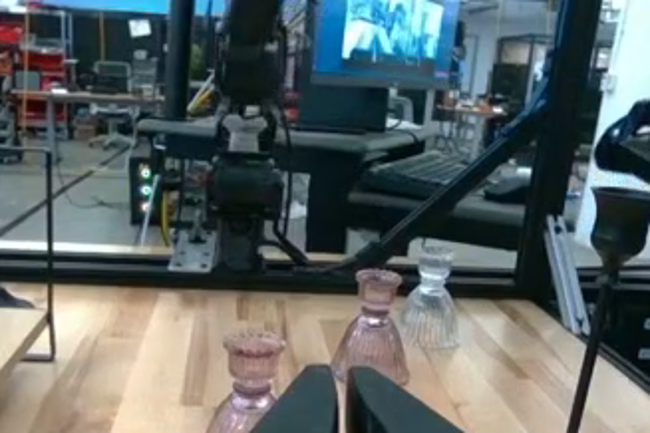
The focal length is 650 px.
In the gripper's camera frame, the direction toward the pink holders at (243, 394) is down.
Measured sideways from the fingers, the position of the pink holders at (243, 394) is 3.6 centimeters left.
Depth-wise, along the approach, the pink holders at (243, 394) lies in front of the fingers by 25.3 centimeters.
